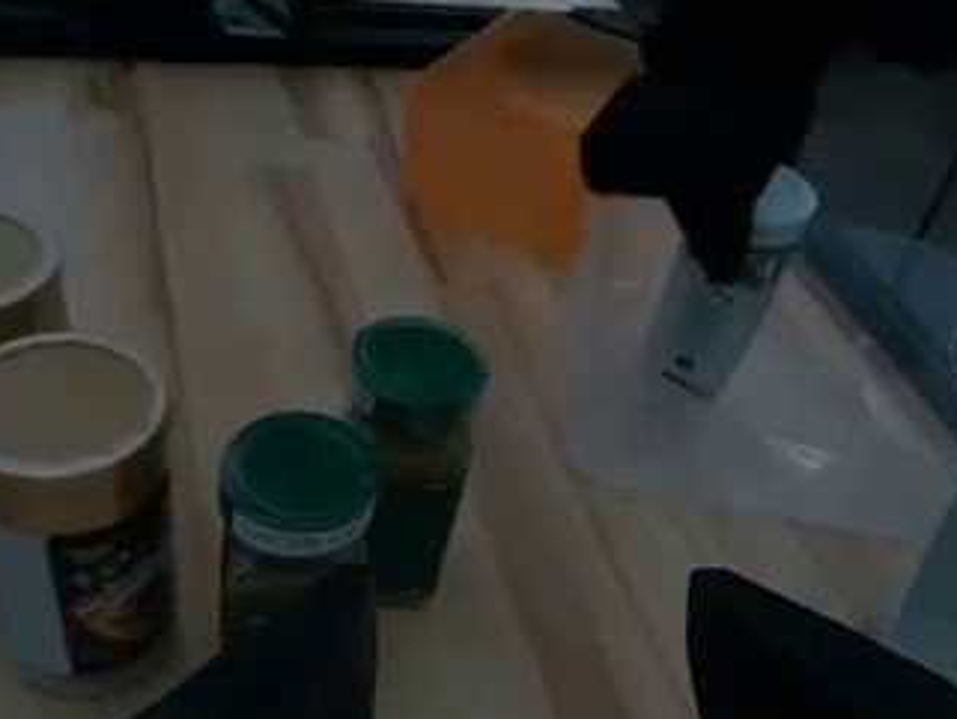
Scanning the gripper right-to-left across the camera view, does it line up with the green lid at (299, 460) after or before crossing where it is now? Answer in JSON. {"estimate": "after"}
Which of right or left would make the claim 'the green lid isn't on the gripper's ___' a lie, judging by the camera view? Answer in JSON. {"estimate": "left"}
